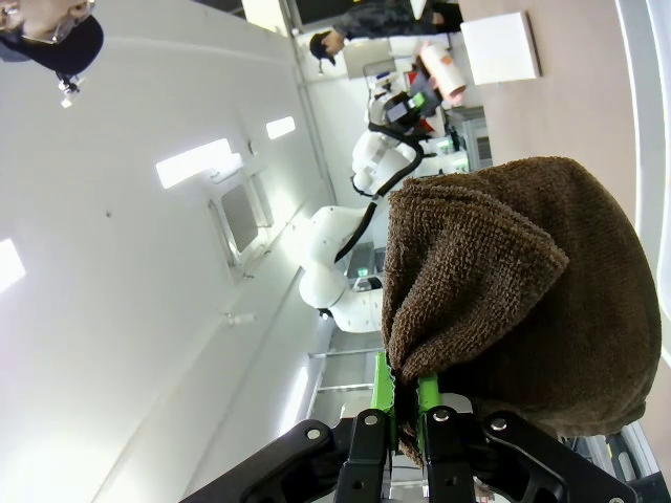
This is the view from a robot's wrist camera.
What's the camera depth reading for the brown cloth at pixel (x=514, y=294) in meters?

0.10

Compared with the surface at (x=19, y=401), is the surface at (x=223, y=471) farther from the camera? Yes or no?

yes

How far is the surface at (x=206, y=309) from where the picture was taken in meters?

2.59

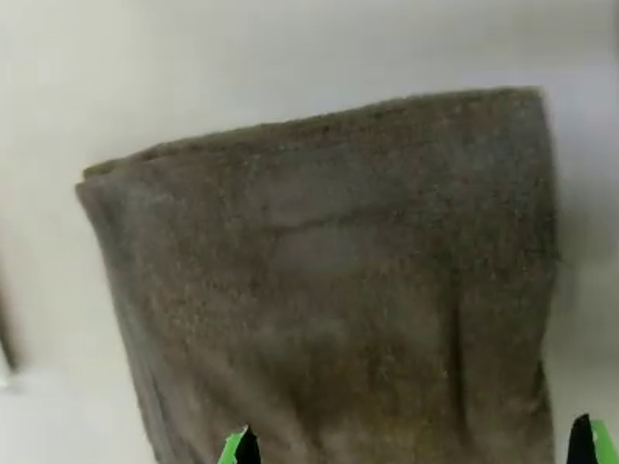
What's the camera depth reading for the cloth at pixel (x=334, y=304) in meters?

0.18

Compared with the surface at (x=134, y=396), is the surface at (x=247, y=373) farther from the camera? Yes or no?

no

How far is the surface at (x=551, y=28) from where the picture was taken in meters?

0.14

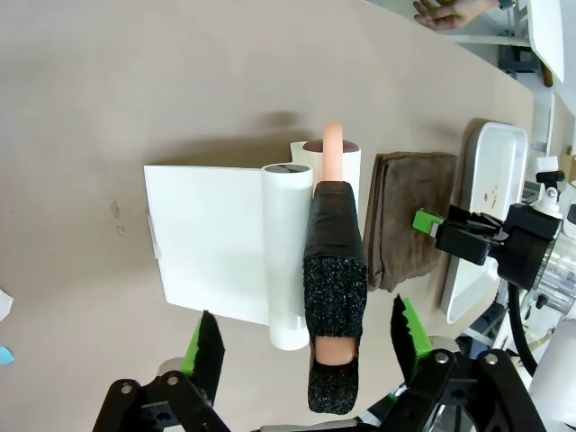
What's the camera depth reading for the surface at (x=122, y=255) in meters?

0.20

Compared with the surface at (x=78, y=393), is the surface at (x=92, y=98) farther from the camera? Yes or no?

no

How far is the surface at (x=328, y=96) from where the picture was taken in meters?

0.26

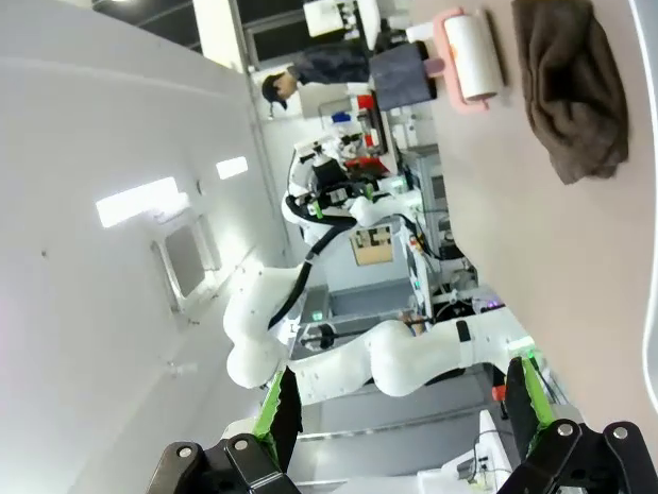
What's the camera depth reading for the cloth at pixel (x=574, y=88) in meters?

0.24

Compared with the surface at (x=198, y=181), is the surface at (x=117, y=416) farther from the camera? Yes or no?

no

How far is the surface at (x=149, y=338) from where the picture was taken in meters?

2.37

